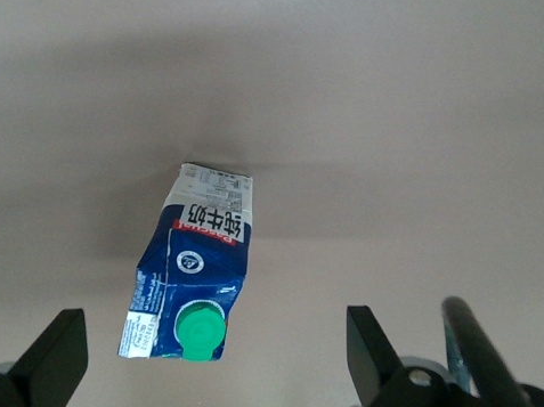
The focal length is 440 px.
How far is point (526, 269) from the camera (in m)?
0.508
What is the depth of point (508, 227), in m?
0.490
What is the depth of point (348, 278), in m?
0.509
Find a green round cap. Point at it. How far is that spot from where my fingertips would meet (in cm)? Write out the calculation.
Where the fingertips would meet: at (216, 314), depth ≈ 16.4 cm
Green round cap: at (201, 323), depth ≈ 27.5 cm
Forward = object depth − fingertip depth = 27.5 − 16.4 = 11.1 cm
Right of the fingertips ≈ -1.7 cm
Down from the fingertips ≈ 4.6 cm
Distance = √(forward² + right² + down²) = √(11.1² + (-1.7)² + 4.6²) = 12.1 cm
